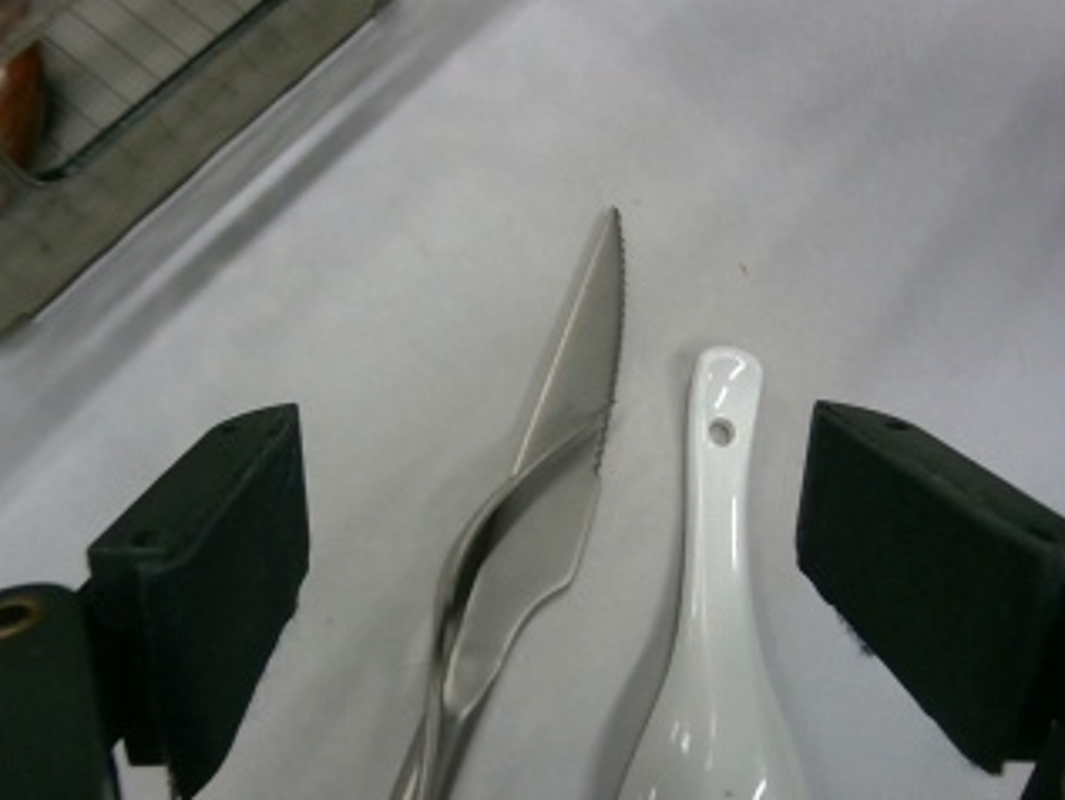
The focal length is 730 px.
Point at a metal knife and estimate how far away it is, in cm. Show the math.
Position in the image: (508, 569)
Endpoints: (489, 497), (584, 540)
Size in pixels = sqrt((584 - 489)**2 + (540 - 497)**2) = 104 px
Actual size ~ 2.5 cm
Depth = focal length * actual size / size in pixels = 730 * 2.5 / 104 = 17.5 cm
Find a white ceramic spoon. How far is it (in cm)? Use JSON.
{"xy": [713, 751], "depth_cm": 16.0}
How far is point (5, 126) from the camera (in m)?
0.17
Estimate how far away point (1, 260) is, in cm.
15.0
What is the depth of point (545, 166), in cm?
19.9
